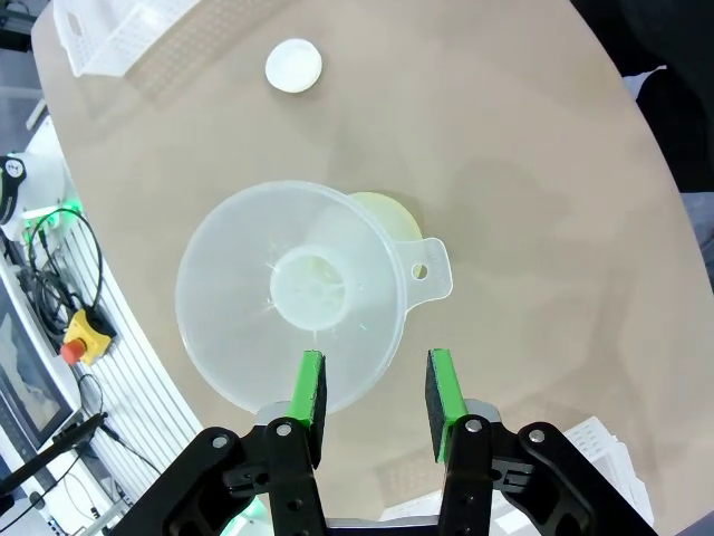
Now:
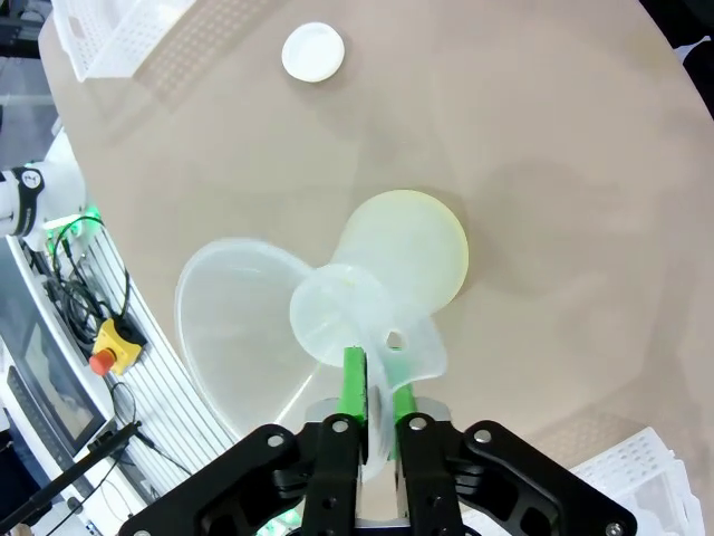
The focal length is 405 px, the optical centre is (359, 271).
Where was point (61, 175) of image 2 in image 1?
[42, 167]
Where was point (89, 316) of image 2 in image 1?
[60, 307]
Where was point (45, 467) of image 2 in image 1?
[7, 459]
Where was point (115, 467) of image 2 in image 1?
[79, 460]
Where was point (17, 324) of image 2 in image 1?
out of view
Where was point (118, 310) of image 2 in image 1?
[90, 302]
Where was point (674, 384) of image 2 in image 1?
[615, 376]
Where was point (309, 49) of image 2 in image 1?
[290, 63]
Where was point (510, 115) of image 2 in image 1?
[465, 130]
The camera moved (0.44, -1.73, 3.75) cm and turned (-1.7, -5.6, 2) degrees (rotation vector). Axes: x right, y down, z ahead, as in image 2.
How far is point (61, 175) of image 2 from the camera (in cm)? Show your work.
Match in image 1: (42, 167)
Lens distortion: too large to triangulate
Depth: about 56.2 cm
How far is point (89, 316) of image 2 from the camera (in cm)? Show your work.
Match in image 1: (60, 307)
Lens distortion: too large to triangulate
Depth: about 67.7 cm
